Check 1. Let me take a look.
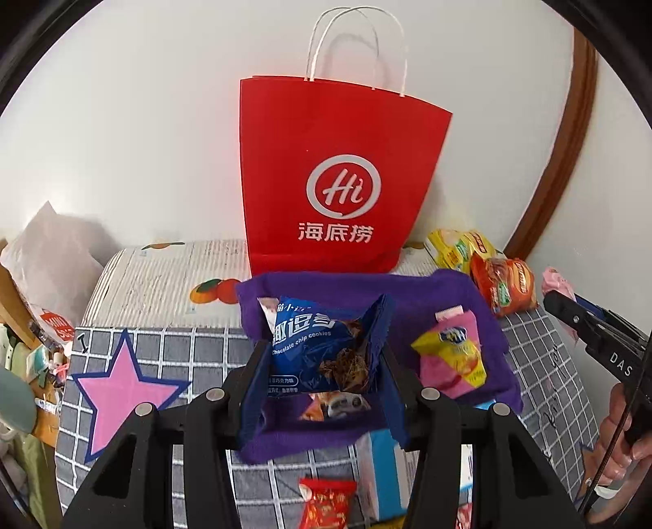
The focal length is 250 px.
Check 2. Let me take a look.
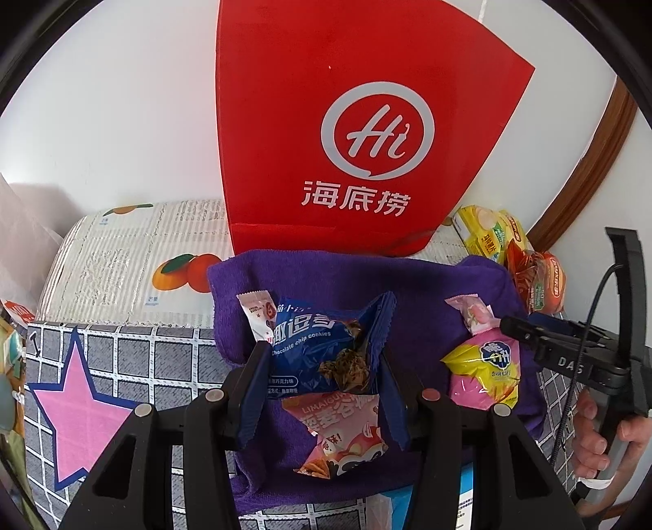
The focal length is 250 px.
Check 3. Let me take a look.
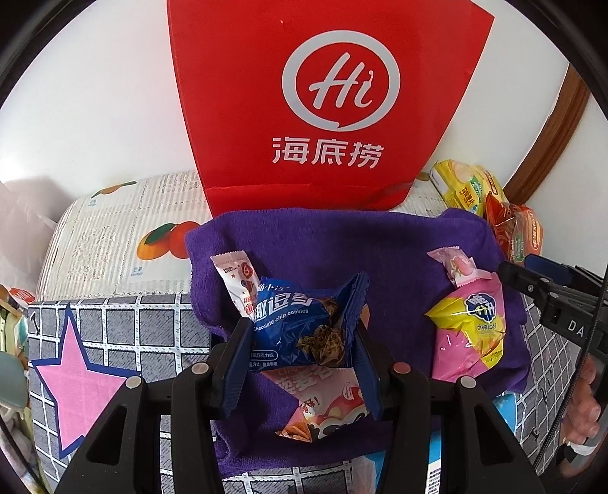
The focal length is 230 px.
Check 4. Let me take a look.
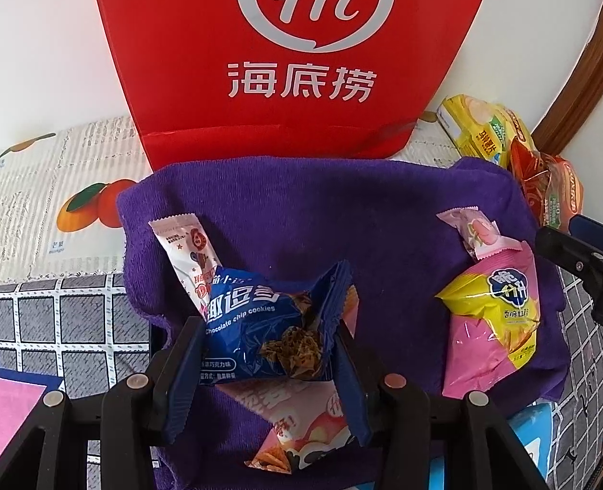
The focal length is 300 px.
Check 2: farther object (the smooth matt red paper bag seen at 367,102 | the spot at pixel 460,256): The spot at pixel 460,256
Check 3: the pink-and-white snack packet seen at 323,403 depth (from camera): 111 mm
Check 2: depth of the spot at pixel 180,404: 165 mm
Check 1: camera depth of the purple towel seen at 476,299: 339 mm
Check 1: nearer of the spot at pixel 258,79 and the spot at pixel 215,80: The spot at pixel 258,79
